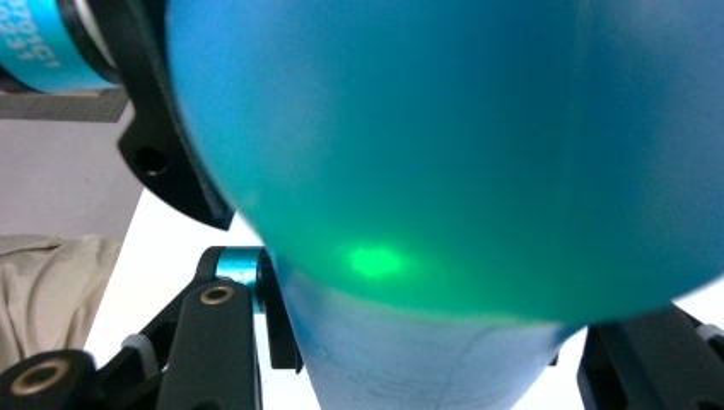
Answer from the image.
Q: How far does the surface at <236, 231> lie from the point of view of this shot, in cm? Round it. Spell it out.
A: twenty-six centimetres
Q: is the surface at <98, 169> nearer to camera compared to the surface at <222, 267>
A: no
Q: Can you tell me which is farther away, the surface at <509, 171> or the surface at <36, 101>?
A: the surface at <36, 101>
